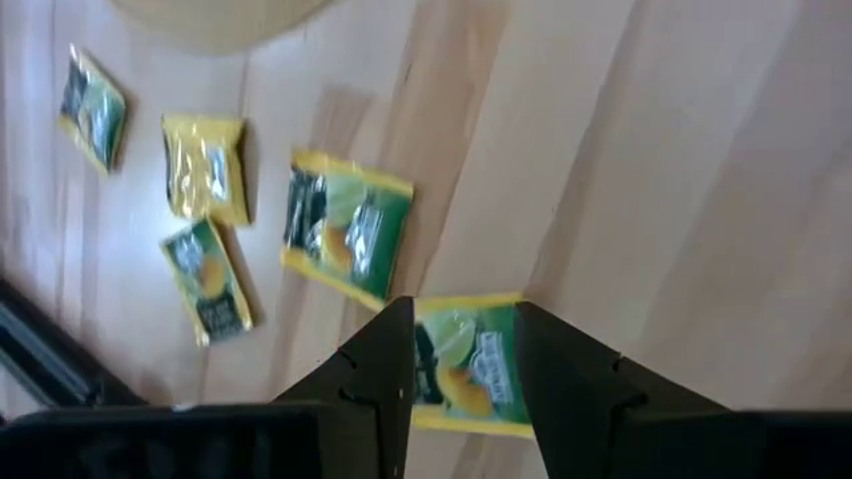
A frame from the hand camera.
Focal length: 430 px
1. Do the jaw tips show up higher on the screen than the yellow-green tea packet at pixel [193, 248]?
no
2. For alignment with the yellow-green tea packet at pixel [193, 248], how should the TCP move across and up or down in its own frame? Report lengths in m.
0.170 m to the left; 0.046 m down
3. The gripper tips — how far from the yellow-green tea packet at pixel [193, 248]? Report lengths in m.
approximately 0.247 m
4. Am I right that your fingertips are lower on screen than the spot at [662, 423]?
no
